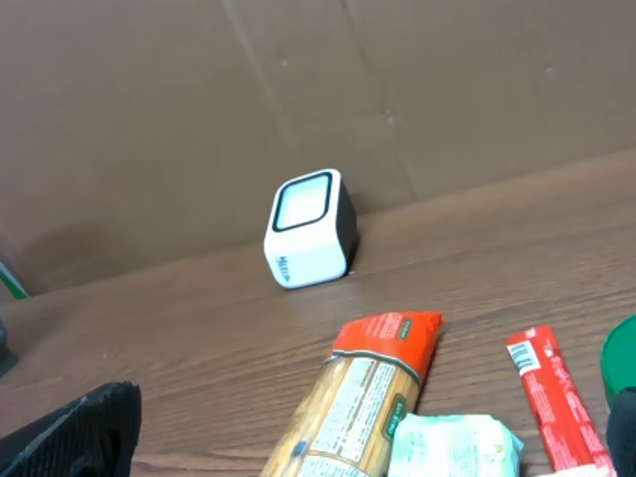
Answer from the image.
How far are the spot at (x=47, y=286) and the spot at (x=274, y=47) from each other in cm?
70.5 centimetres.
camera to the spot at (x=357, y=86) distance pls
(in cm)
59.1 centimetres.
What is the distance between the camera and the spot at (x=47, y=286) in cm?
101.7 centimetres.
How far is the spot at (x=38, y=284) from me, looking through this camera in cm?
102.3 centimetres.
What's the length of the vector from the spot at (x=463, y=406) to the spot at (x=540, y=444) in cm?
5.8 centimetres.
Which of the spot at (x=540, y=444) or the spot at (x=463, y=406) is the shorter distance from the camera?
The spot at (x=540, y=444).
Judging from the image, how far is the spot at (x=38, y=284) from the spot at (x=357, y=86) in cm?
78.0 centimetres.
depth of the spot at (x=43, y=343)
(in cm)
75.1 centimetres.
